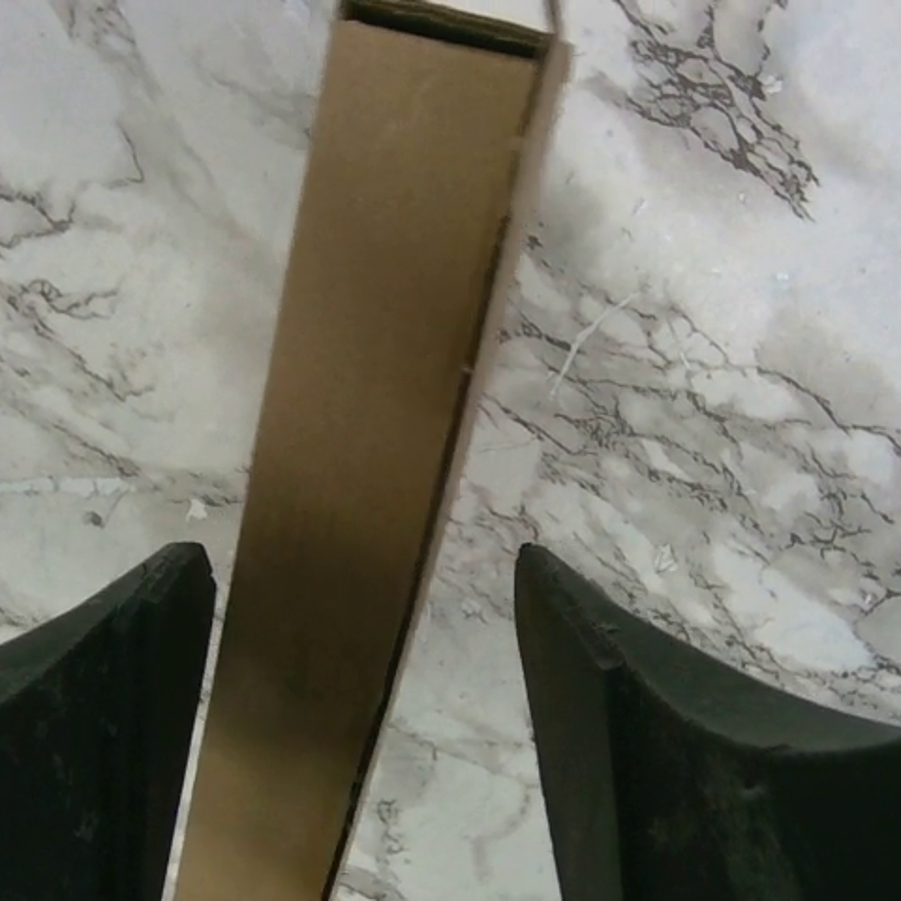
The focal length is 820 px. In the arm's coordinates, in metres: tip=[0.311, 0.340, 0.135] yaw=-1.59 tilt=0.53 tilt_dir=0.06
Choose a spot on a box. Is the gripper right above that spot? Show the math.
Box: pixel (442, 79)
Where the gripper would land: (361, 558)
Gap right in the image ≈ 0.013 m
Gap up in the image ≈ 0.078 m
Image right, in the arm's axes = (cos(yaw), sin(yaw)) = (cos(-1.59), sin(-1.59)) = (-0.019, -1.000)
Image up, in the arm's axes = (-sin(yaw), cos(yaw)) = (1.000, -0.019)
Move = gap right × image right + gap up × image up = 0.013 × (-0.019, -1.000) + 0.078 × (1.000, -0.019) = (0.078, -0.014) m
Goal = tip + move = (0.311, 0.340) + (0.078, -0.014) = (0.389, 0.326) m
Length of the move = √(0.078² + (-0.014)²) = 0.079 m
Lined up (within 0.02 m)? 0.079 ≥ 0.02, so no
